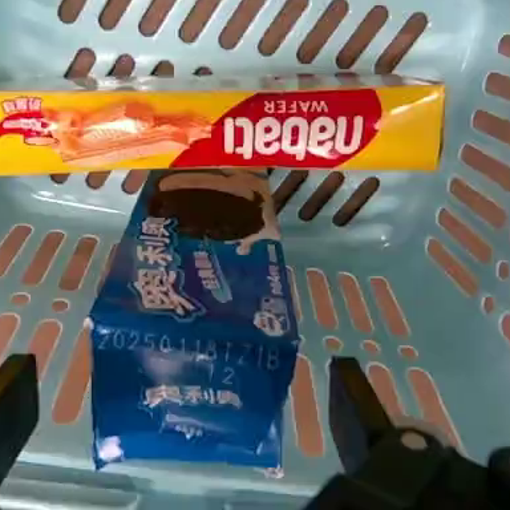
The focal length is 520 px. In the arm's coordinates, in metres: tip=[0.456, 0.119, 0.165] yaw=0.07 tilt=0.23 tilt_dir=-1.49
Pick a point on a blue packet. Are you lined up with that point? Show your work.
Blue packet: at (191, 352)
Spot straight below the gripper: (186, 365)
Error right in the picture ≈ 0.003 m
Error up in the picture ≈ 0.012 m
Picture right, in the arm's axes = (cos(yaw), sin(yaw)) = (cos(0.07), sin(0.07)) = (0.998, 0.070)
Picture up, in the arm's axes = (-sin(yaw), cos(yaw)) = (-0.070, 0.998)
Move = error right * picture right + error up * picture up = 0.003 * (0.998, 0.070) + 0.012 * (-0.070, 0.998) = (0.002, 0.012) m
New position = tip + move = (0.456, 0.119) + (0.002, 0.012) = (0.458, 0.131) m
Distance to move = sqrt(0.002^2 + 0.012^2) = 0.012 m
Lined up (within 0.02 m)? 0.012 < 0.02, so yes
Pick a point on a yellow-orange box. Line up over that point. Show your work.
Yellow-orange box: at (191, 129)
Spot straight below the gripper: (186, 365)
Error right in the picture ≈ 0.000 m
Error up in the picture ≈ 0.058 m
Picture right, in the arm's axes = (cos(yaw), sin(yaw)) = (cos(0.07), sin(0.07)) = (0.998, 0.070)
Picture up, in the arm's axes = (-sin(yaw), cos(yaw)) = (-0.070, 0.998)
Move = error right * picture right + error up * picture up = 0.000 * (0.998, 0.070) + 0.058 * (-0.070, 0.998) = (-0.004, 0.058) m
New position = tip + move = (0.456, 0.119) + (-0.004, 0.058) = (0.452, 0.177) m
Distance to move = sqrt((-0.004)^2 + 0.058^2) = 0.058 m
Already lined up (within 0.02 m)? 0.058 >= 0.02, so no
